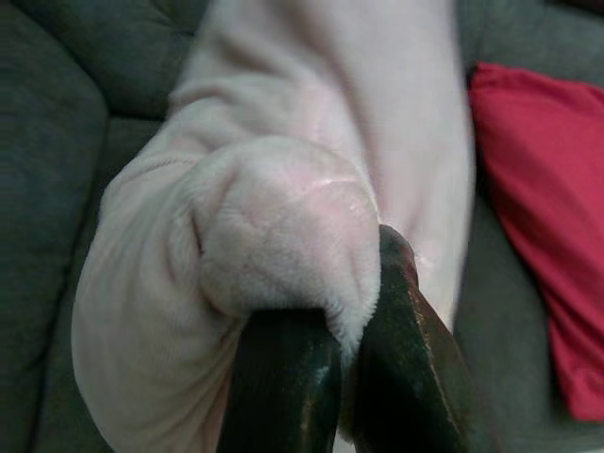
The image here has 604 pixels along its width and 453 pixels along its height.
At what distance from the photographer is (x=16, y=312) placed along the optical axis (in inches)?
12.01

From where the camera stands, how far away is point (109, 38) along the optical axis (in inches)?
19.78

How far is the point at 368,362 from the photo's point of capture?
5.9 centimetres

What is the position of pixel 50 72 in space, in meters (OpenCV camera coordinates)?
(-0.305, -0.181, 0.456)

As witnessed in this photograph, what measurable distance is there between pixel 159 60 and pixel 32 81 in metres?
0.168

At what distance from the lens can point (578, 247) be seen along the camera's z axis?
22.03 inches

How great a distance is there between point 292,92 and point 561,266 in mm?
600

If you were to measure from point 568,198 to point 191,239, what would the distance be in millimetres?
674

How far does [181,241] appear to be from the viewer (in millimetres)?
69

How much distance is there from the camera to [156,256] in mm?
74

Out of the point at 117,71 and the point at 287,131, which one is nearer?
the point at 287,131

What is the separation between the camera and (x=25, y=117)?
390 millimetres

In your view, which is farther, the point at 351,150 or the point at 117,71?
the point at 117,71

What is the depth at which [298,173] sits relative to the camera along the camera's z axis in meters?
0.062

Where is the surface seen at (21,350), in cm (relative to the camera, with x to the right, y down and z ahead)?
(-22.4, 10.0, 30.0)

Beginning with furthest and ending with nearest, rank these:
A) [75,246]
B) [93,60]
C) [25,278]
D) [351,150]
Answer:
1. [93,60]
2. [75,246]
3. [25,278]
4. [351,150]

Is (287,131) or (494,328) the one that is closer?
(287,131)

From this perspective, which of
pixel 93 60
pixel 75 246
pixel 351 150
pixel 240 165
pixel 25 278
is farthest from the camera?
pixel 93 60

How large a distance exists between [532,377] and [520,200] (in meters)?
0.271

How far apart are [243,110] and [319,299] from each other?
0.088m

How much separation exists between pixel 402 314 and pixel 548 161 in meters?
0.679

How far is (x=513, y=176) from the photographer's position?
2.090ft

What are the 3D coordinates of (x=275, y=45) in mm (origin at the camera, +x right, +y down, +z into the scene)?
(-11, -61, 132)
